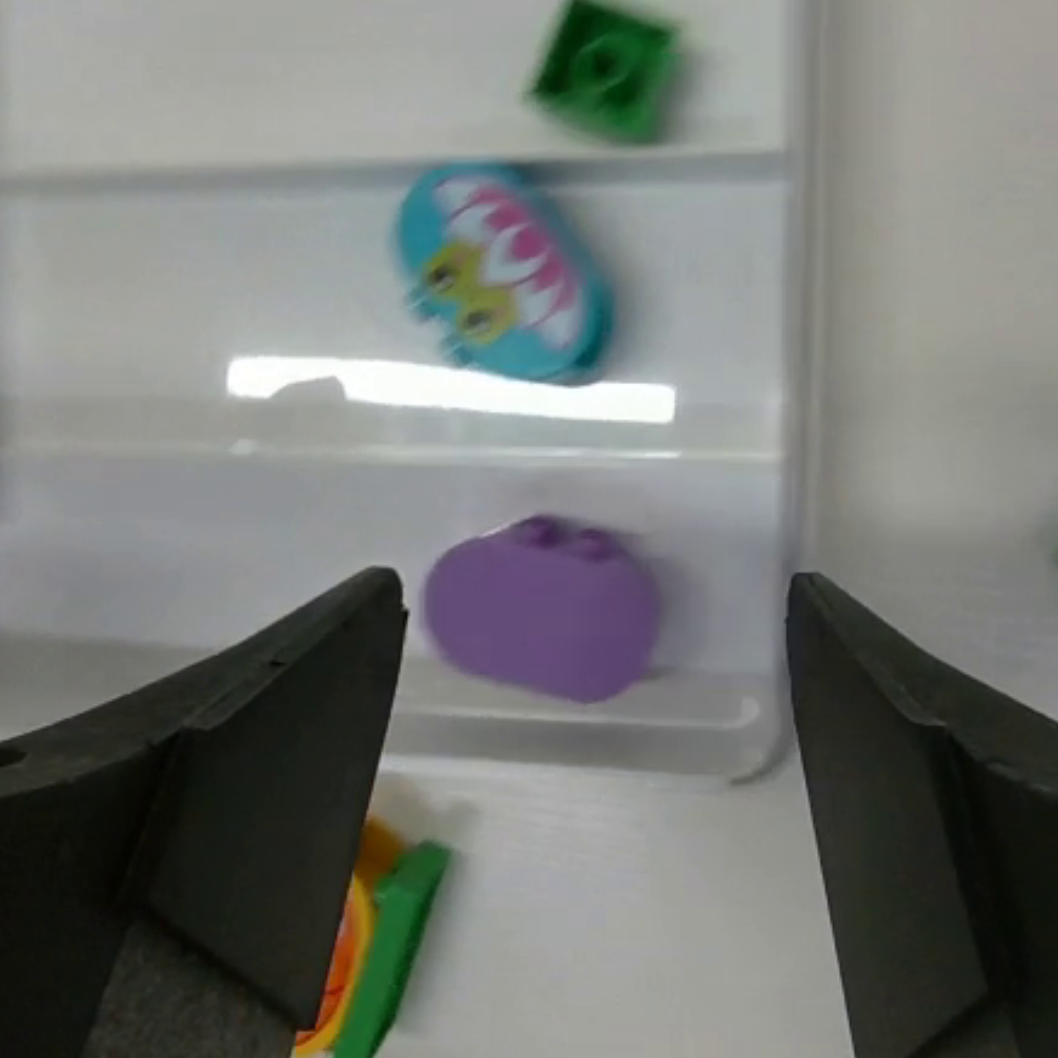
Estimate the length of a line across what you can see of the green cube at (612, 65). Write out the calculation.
Actual span ≈ 3.3 cm
Endpoints: (588, 132), (632, 11)
Span in the image = sqrt((632 - 588)^2 + (132 - 11)^2) = 129 px
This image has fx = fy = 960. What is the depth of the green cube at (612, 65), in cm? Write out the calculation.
Depth = focal length * actual span / span in the image = 960 * 3.3 / 129 = 24.6 cm
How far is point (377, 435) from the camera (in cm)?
28.8
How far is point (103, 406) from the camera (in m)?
0.300
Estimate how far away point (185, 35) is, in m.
0.289
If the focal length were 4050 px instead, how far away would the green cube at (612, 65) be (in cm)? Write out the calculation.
Depth = focal length * actual span / span in the image = 4050 * 3.3 / 129 = 103.6 cm
